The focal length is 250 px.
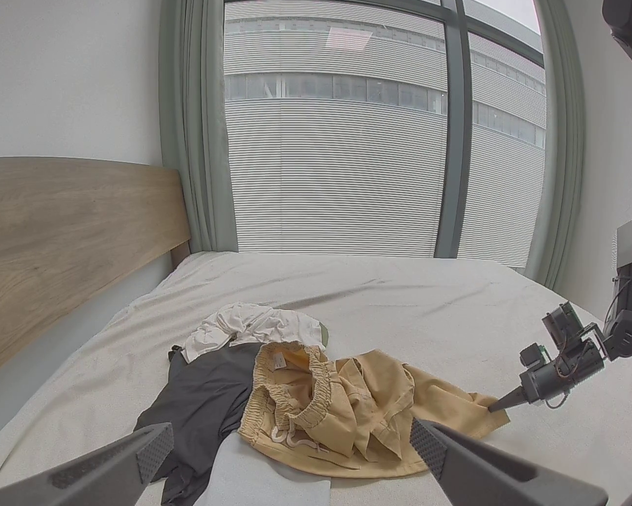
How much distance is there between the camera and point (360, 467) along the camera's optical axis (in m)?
0.278

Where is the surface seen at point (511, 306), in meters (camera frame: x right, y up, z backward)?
(0.770, -0.178, -0.850)

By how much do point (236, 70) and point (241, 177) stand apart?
0.653m

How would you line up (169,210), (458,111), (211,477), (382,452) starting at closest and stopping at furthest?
(211,477), (382,452), (169,210), (458,111)

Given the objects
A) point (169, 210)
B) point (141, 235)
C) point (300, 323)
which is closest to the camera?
point (300, 323)

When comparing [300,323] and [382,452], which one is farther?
[300,323]

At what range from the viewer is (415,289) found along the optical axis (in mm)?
963

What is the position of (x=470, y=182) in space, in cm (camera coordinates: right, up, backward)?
(97.8, 46.9, -150.3)

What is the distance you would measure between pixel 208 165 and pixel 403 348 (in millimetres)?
1218

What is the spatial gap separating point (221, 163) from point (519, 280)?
1.707 m

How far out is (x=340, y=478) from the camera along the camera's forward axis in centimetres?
26.2

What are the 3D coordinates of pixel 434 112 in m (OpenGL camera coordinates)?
(0.765, 0.911, -1.496)

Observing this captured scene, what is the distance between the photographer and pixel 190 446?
9.63 inches

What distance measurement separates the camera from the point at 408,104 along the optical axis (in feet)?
4.804

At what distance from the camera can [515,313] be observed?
31.26 inches

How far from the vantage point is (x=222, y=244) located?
4.529ft

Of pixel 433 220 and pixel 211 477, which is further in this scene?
pixel 433 220

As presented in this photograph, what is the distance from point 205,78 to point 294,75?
0.514 meters

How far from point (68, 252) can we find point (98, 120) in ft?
1.693

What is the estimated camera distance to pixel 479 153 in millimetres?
1466

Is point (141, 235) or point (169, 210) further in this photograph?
point (169, 210)

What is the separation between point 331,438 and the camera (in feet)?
0.940

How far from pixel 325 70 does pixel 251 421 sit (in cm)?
170.7
